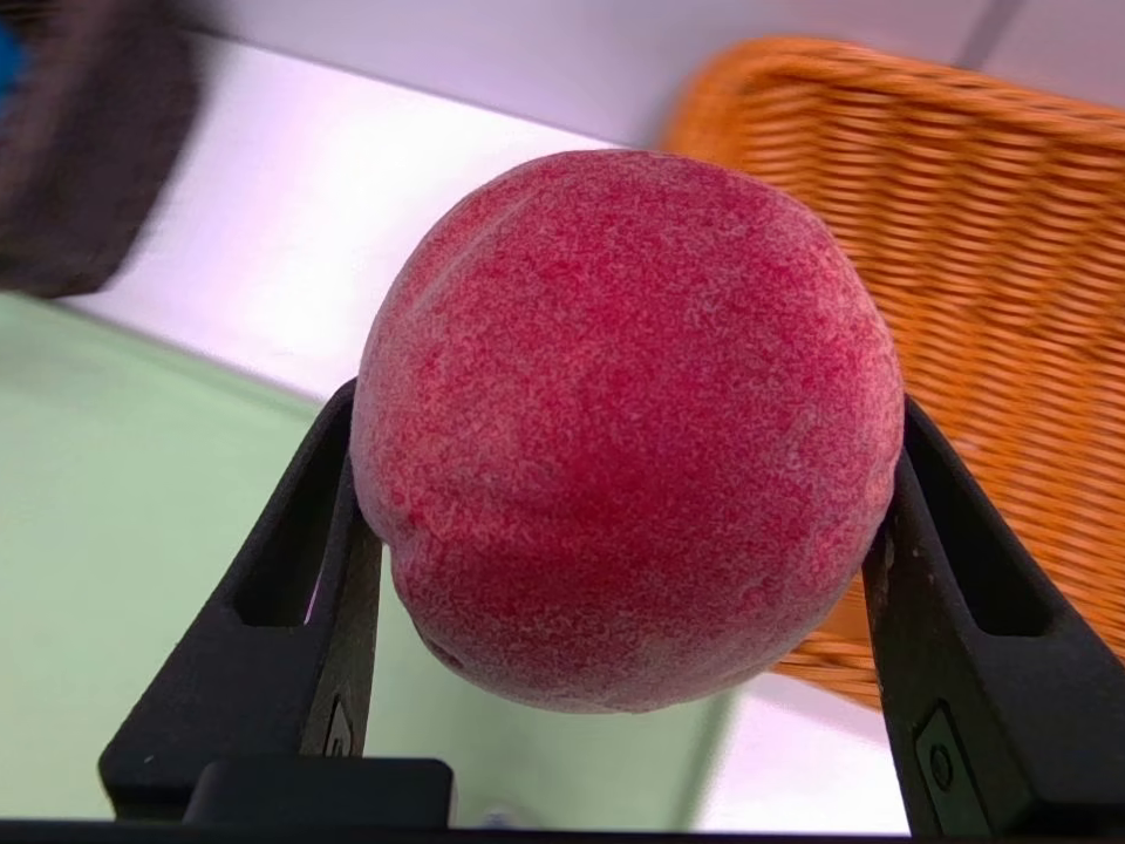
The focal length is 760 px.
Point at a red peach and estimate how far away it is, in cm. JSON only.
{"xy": [626, 429], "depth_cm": 7.5}
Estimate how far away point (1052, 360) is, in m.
0.30
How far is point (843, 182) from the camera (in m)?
0.28
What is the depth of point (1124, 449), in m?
0.28
